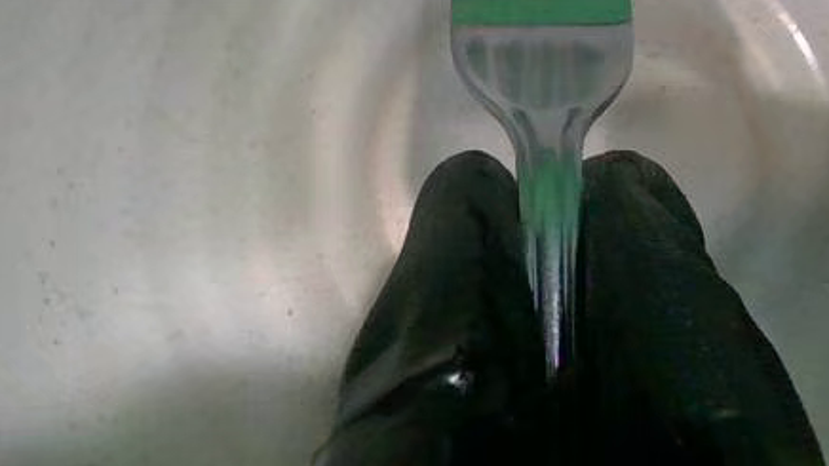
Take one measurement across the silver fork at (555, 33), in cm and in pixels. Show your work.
True size ≈ 2.5 cm
Opposite edges: (451, 33), (632, 33)
Apparent size = 632 − 451 = 181 px
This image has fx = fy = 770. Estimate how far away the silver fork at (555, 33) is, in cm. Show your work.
Distance from the camera = focal length × true size ÷ apparent size = 770 × 2.5 ÷ 181 = 10.6 cm
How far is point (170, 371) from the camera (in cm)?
10.4
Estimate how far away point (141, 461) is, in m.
0.096
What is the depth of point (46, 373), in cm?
9.0
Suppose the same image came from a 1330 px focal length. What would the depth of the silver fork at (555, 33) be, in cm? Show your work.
Distance from the camera = focal length × true size ÷ apparent size = 1330 × 2.5 ÷ 181 = 18.4 cm
